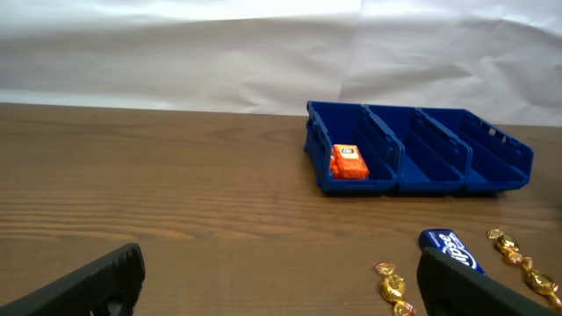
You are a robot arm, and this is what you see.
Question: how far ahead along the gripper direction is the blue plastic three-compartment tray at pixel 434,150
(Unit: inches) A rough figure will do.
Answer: 14 in

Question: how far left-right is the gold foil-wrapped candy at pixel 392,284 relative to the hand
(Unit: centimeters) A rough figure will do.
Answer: Right 11 cm

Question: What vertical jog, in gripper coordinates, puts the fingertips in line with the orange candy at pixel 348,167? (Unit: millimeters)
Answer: Down 108 mm

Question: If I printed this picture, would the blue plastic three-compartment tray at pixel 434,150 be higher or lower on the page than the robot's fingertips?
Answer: Higher

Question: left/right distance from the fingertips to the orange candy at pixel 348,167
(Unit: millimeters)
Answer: Right 81 mm

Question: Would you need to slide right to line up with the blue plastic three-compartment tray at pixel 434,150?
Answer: Yes

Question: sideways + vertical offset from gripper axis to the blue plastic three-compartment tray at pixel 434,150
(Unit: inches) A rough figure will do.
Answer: Right 9 in / down 4 in

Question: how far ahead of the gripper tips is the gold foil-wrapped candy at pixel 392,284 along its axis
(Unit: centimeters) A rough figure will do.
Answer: 13 cm

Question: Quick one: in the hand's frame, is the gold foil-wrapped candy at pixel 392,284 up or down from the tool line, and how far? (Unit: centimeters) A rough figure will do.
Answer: Down 16 cm

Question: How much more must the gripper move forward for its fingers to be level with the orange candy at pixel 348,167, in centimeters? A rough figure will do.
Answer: 27 cm

